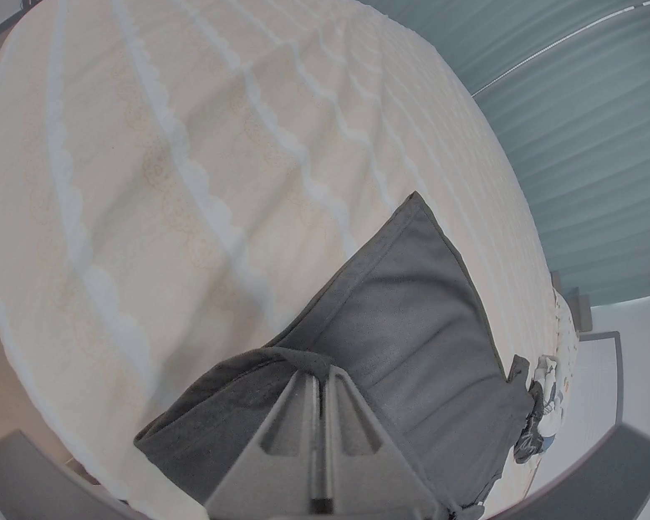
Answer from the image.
Operator: Estimate how far the spot at 273,328 lies from the spot at 202,212 in the physical scene. [centimeters] Digits only.
Robot: 8.1
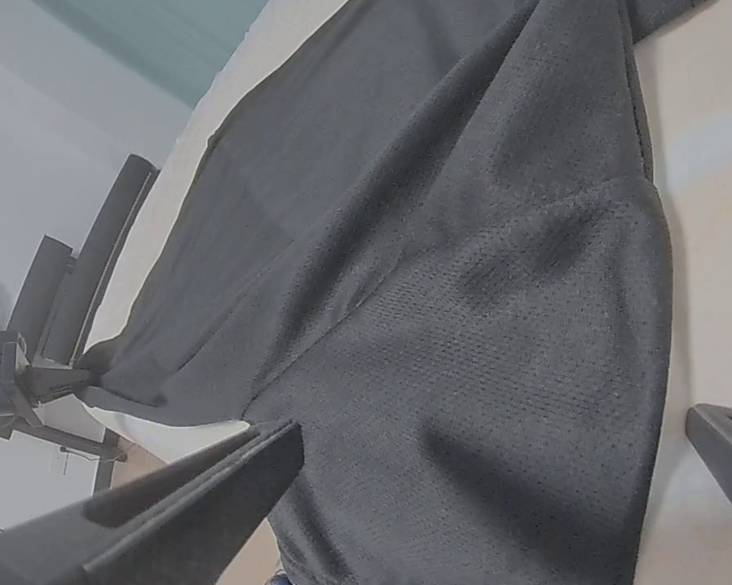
Operator: Estimate how far the spot at 565,171 lies from the spot at 620,72 in the physical scene. [centimeters] Digits only.
Robot: 3.7
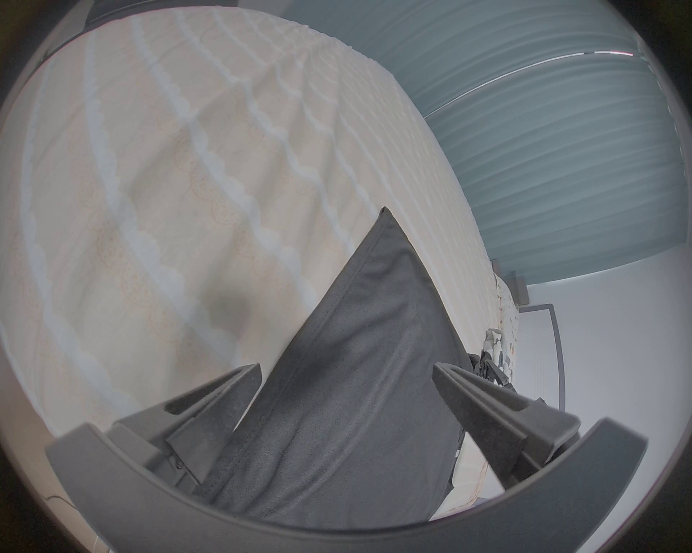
Operator: Estimate how far the spot at 199,362 lies from the spot at 478,208 in the physical scene. [centimeters] Digits only.
Robot: 175.1
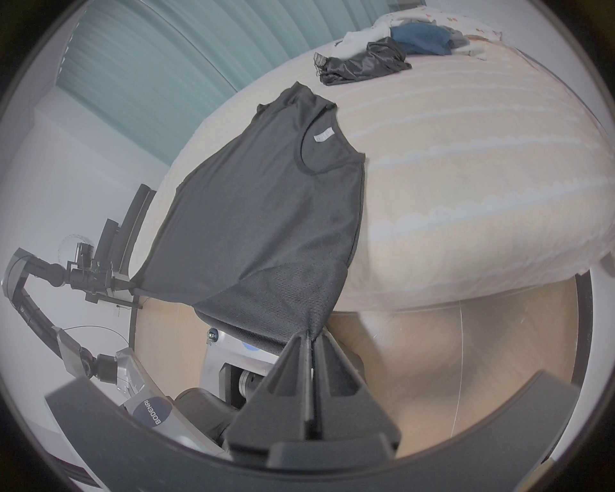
Operator: Estimate how far the spot at 235,194 lies from the spot at 271,236 in the physical scene. [centimeters] Digits only.
Robot: 13.9
